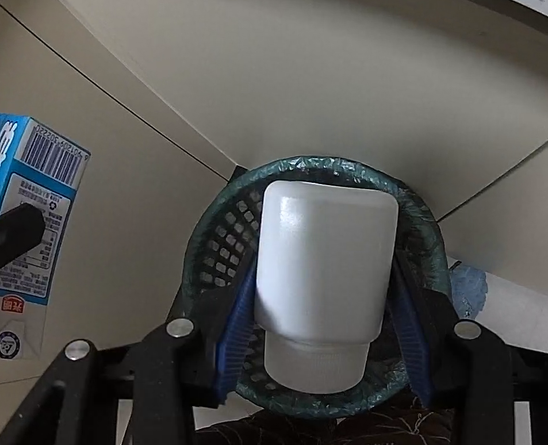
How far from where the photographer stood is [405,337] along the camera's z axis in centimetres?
8.5

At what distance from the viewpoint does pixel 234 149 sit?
0.645 m

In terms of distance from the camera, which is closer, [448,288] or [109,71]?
[448,288]

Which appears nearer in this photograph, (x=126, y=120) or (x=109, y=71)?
(x=109, y=71)

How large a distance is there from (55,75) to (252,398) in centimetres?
41.0

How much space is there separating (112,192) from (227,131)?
201mm

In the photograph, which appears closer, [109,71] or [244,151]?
[109,71]

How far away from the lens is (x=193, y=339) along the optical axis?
79 millimetres

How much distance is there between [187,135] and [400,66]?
0.516 metres

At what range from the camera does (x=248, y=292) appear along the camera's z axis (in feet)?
0.341

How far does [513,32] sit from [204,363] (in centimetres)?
13.7

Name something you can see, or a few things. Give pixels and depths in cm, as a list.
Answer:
- white plastic bottle (324, 277): 9.7 cm
- green bag (215, 236): 41.6 cm

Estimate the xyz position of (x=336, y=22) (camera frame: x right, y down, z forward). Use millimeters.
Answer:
(26, -91, 141)

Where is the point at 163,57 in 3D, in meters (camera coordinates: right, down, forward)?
(-0.114, -0.157, 0.311)

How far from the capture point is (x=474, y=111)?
0.506 ft

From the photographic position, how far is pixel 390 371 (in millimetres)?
333

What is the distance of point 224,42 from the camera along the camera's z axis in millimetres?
219

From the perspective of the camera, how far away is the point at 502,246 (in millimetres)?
395
